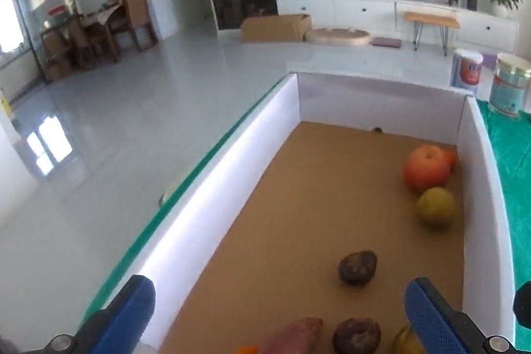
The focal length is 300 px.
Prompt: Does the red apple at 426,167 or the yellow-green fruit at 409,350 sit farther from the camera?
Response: the red apple

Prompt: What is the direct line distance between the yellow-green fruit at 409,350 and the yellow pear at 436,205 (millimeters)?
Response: about 164 mm

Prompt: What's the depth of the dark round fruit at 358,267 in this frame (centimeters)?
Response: about 28.8 cm

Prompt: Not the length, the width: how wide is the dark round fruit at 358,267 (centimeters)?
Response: about 3.9 cm

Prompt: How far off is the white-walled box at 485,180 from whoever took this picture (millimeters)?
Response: about 259 mm

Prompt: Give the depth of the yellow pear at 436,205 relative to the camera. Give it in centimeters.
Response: about 30.5 cm

